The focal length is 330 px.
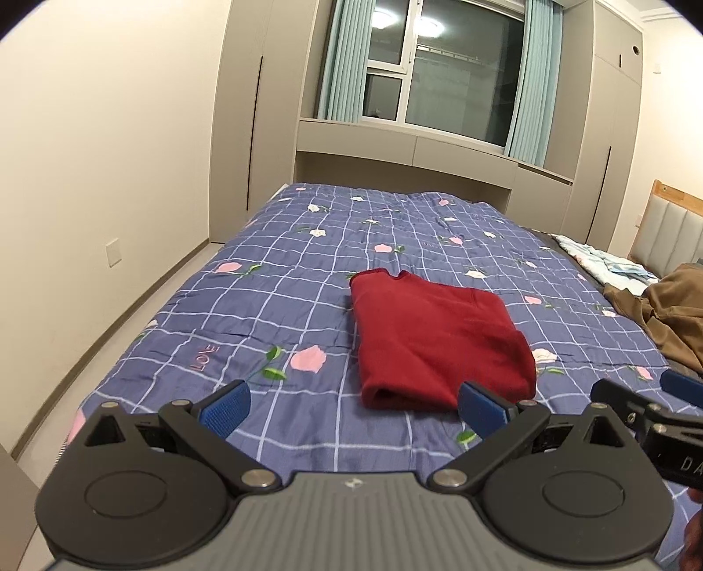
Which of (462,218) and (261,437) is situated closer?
(261,437)

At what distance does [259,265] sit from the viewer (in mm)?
565

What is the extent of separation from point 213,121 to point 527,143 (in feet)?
7.157

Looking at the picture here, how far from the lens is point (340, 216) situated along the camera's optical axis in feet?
3.065

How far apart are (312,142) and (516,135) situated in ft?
4.945

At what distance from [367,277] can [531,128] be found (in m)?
2.350

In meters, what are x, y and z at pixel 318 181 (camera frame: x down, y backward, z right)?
(-0.775, -1.948, -0.232)

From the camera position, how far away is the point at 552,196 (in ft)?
5.858

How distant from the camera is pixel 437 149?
5.585ft

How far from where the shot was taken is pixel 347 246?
28.27 inches

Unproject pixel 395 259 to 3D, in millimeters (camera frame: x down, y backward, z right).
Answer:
(-94, -673, 83)

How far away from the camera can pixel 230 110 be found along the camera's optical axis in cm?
157.8

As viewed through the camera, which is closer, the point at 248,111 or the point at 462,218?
the point at 462,218

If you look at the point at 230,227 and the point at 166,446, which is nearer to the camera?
the point at 166,446

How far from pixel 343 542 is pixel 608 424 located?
0.265 ft

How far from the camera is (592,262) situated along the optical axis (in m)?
1.083

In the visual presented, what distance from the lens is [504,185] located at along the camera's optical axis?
1.780 meters

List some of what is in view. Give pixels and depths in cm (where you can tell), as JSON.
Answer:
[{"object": "blue checked quilt", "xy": [286, 308], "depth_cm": 45.4}, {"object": "red garment", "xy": [433, 338], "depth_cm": 36.7}, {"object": "padded headboard", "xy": [672, 229]}]
